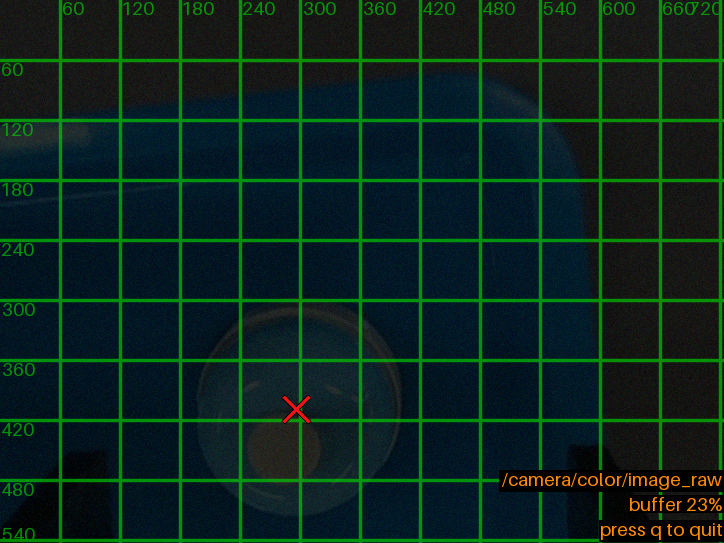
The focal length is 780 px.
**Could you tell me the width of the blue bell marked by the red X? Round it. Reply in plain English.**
A gripper closing on the blue bell marked by the red X needs an opening of about 6 cm.

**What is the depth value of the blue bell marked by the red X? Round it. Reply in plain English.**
In this image, the depth of the blue bell marked by the red X is roughly 22 cm.

